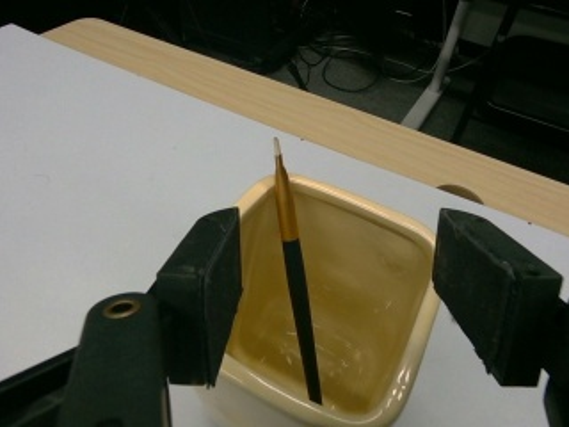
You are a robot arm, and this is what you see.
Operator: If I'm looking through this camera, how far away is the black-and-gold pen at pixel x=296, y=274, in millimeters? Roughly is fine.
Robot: 164
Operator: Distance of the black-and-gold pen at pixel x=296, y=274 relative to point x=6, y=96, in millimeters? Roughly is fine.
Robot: 376
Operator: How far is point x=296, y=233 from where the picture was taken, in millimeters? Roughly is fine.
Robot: 161
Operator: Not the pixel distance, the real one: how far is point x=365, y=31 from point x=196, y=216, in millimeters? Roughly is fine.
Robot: 1907
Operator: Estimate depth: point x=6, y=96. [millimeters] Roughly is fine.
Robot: 384
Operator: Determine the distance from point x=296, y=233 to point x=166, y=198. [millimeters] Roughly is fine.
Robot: 173
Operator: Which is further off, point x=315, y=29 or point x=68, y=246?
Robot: point x=315, y=29
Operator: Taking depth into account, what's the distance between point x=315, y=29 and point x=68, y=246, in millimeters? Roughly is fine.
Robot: 1787
